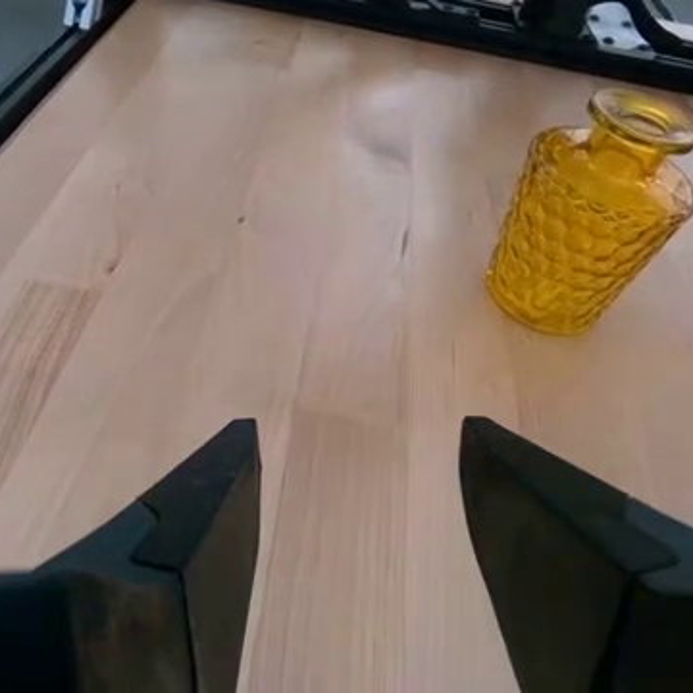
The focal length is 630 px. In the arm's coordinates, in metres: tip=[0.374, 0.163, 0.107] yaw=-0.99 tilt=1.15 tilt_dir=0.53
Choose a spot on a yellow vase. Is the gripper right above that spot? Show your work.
Yellow vase: at (601, 203)
Spot straight below the gripper: (290, 669)
Error right in the image ≈ 0.118 m
Error up in the image ≈ 0.154 m
Image right, in the arm's axes = (cos(yaw), sin(yaw)) = (cos(-0.99), sin(-0.99)) = (0.549, -0.836)
Image up, in the arm's axes = (-sin(yaw), cos(yaw)) = (0.836, 0.549)
Move = error right × image right + error up × image up = 0.118 × (0.549, -0.836) + 0.154 × (0.836, 0.549) = (0.194, -0.014) m
New position = tip + move = (0.374, 0.163) + (0.194, -0.014) = (0.568, 0.149) m
Distance to move = √(0.194² + (-0.014)²) = 0.195 m
Lined up (within 0.02 m)? 0.195 ≥ 0.02, so no
